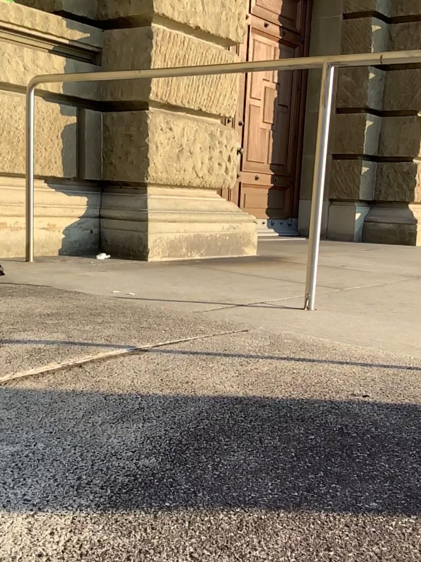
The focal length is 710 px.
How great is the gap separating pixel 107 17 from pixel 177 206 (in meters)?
1.31

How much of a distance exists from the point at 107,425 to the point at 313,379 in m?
0.56

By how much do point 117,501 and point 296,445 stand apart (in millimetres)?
346

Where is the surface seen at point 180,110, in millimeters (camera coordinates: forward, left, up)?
(4803, 198, 1145)

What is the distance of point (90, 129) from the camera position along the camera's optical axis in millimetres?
4810

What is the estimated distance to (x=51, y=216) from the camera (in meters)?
4.45

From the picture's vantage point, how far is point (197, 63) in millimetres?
4911

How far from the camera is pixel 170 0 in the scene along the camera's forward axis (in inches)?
183

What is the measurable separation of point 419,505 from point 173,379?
2.28ft

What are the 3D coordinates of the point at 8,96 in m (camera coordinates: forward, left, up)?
(4.24, 1.18, 1.08)

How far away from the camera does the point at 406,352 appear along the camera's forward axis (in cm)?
205

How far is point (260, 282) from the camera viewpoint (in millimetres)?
3741

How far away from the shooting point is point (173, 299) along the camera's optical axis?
2.79m

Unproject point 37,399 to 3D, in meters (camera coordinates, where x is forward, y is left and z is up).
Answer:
(1.36, 0.33, -0.23)

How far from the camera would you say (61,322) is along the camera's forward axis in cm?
208

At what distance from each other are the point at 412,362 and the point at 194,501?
3.66ft

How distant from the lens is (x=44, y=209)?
442 cm
